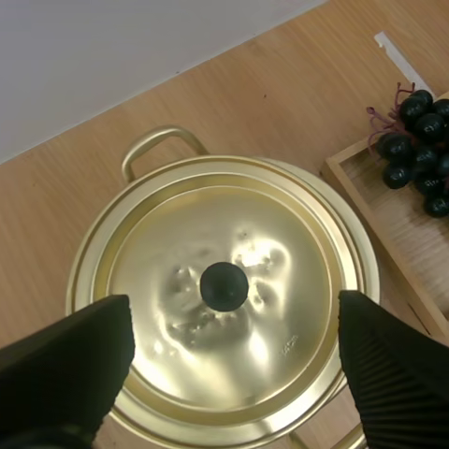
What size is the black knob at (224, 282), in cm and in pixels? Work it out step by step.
Real span ≈ 2.5 cm
Edges: (224, 262), (224, 311)
Span in pixels = 311 - 262 = 49 px
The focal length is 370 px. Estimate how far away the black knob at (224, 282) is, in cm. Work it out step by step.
Depth = focal length × real span / span in pixels = 370 × 2.5 / 49 = 18.9 cm
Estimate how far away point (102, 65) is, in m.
0.277
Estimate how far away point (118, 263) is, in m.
0.215
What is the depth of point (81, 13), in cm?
23.3
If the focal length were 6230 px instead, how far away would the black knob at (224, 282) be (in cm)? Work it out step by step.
Depth = focal length × real span / span in pixels = 6230 × 2.5 / 49 = 317.9 cm
